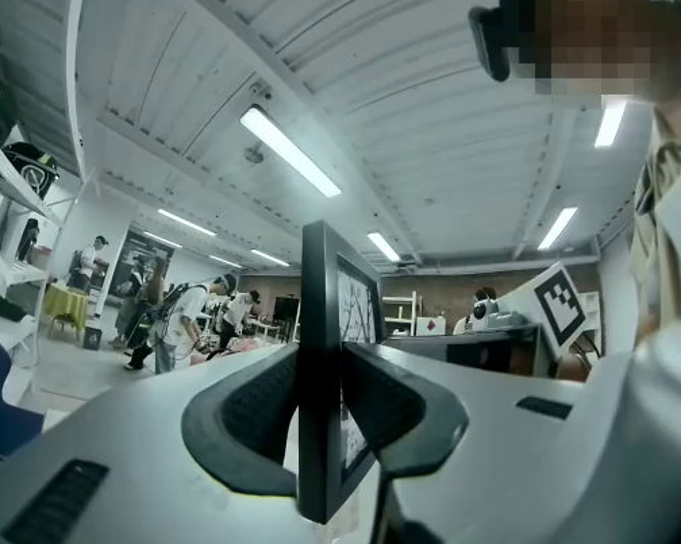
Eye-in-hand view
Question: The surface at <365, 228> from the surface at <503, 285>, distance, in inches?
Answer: 122.6

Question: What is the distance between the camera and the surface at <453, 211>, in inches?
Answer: 105.5

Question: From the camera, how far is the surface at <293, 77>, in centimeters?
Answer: 109.0

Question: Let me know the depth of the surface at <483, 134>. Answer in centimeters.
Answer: 143.9

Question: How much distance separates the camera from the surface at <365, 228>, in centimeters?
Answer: 357.1

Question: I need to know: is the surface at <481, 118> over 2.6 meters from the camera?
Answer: Nope.

